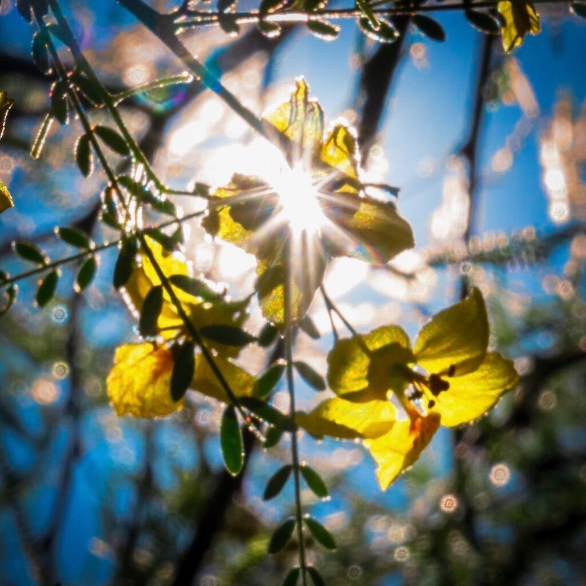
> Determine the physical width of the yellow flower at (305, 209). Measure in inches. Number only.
0.9
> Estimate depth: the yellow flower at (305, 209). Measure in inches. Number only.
3.3
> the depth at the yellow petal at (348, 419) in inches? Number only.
3.7
